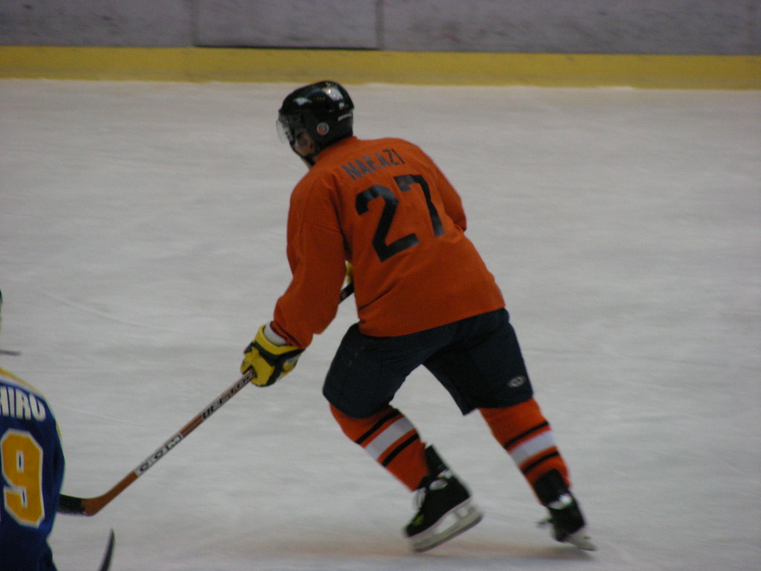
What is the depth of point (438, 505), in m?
22.395
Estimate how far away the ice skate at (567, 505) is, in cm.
2245.0
